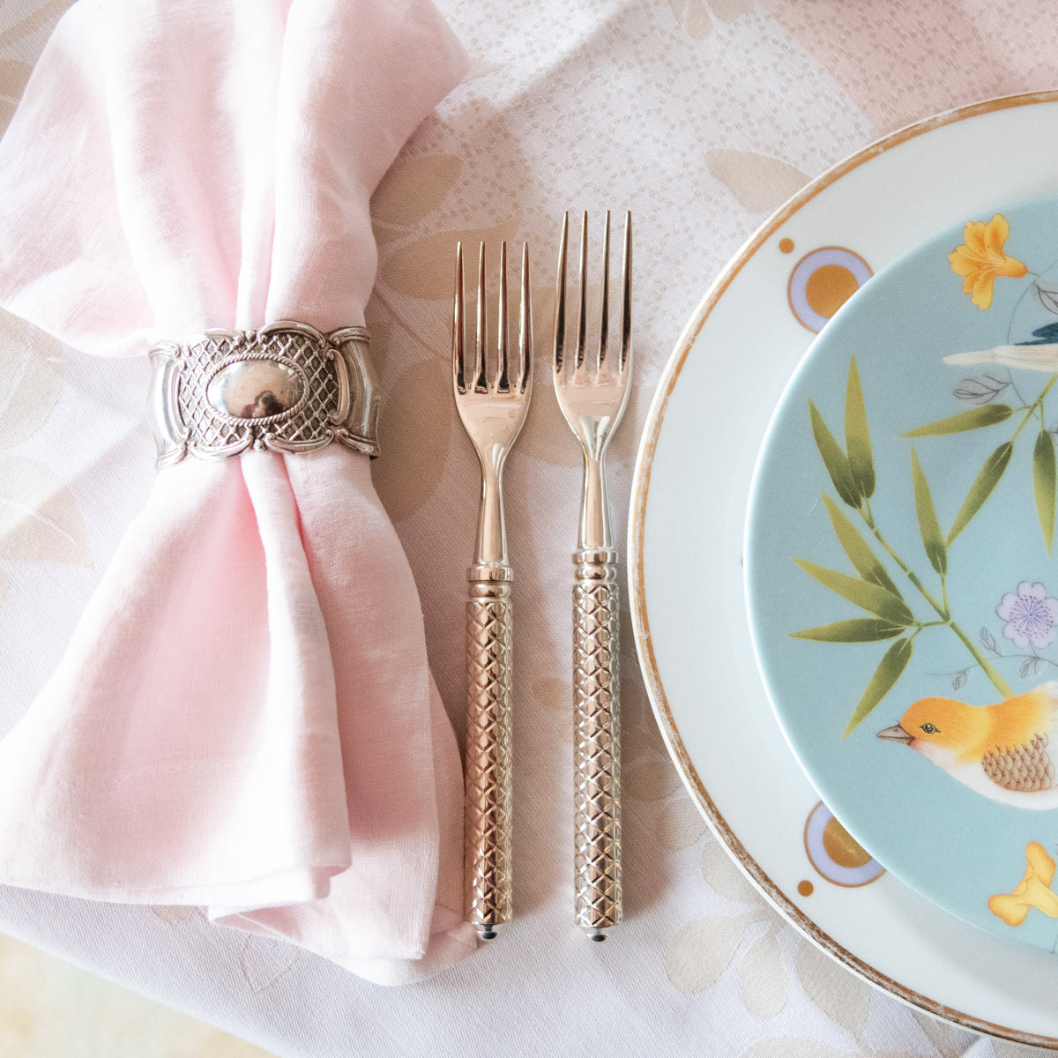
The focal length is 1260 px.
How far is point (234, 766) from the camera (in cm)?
33.5
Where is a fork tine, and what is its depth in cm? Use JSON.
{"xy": [561, 300], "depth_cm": 36.9}
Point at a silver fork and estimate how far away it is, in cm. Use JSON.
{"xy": [597, 582], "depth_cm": 35.3}
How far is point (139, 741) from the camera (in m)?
0.333
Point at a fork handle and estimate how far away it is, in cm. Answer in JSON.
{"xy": [596, 741], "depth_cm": 34.8}
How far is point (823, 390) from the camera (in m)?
0.318
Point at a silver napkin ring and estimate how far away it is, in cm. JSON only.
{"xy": [264, 391], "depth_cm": 33.4}
